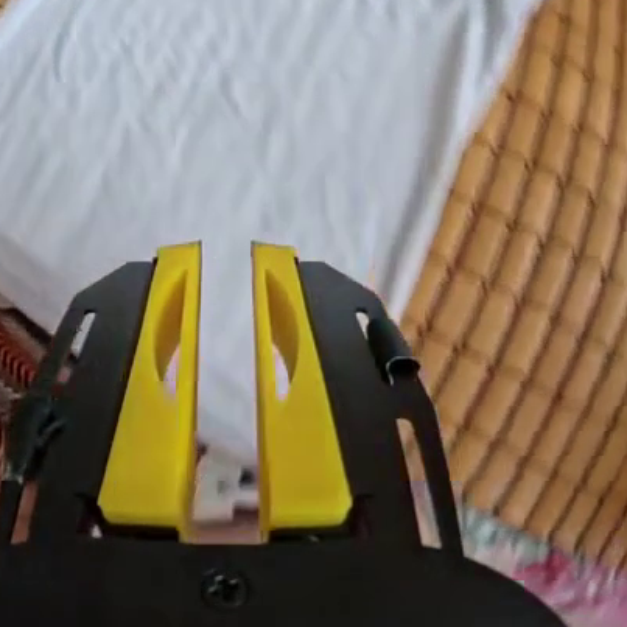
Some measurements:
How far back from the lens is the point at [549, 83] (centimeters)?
Close to 26cm.
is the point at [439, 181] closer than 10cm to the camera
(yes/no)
no
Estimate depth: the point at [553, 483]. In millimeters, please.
263mm or so.
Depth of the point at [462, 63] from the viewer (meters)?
It's about 0.26m away.
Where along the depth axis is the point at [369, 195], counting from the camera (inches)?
11in or so.
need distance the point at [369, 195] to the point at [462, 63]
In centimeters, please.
approx 11cm
